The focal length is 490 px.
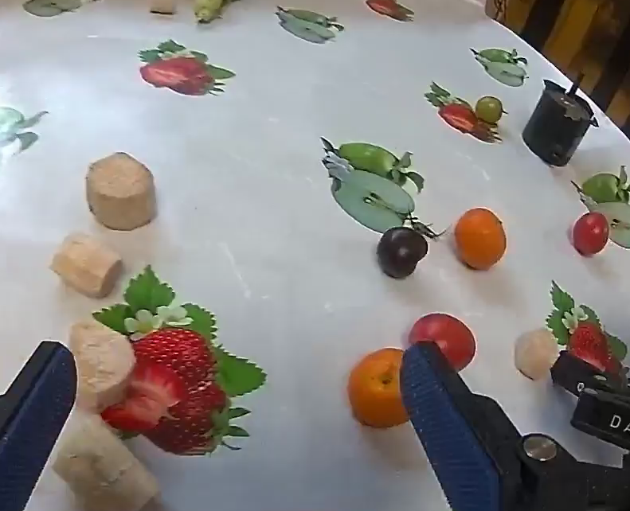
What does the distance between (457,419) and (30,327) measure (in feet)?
0.537

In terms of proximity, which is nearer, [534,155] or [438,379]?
[438,379]

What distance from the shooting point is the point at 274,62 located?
369mm

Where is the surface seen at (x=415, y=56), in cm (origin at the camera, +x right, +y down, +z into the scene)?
(11.4, -21.0, 49.1)

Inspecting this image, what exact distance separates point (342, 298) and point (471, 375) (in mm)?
82

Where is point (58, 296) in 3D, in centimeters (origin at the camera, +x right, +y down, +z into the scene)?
(-10.7, 1.9, 18.7)

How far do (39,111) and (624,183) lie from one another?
1.719 ft

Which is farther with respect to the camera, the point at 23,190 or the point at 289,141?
the point at 289,141

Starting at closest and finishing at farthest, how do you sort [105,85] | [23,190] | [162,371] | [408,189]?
1. [162,371]
2. [23,190]
3. [105,85]
4. [408,189]

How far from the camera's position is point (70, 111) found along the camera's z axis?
255mm

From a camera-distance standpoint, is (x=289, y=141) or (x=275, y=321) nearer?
(x=275, y=321)

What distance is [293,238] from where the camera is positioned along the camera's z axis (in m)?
0.259

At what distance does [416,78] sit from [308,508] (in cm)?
39.8

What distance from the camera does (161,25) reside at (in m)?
0.350

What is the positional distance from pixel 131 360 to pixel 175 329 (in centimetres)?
4.4

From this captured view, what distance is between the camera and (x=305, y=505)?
6.89 inches

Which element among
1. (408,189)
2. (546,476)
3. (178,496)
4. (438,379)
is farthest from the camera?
(408,189)

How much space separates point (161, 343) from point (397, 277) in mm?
133

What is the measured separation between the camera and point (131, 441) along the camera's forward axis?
6.48 inches

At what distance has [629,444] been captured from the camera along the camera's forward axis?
0.636 feet

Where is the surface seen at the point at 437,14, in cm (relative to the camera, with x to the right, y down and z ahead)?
(18.5, -33.3, 62.2)

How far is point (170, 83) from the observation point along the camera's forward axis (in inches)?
11.96

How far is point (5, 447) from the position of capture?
0.071 m
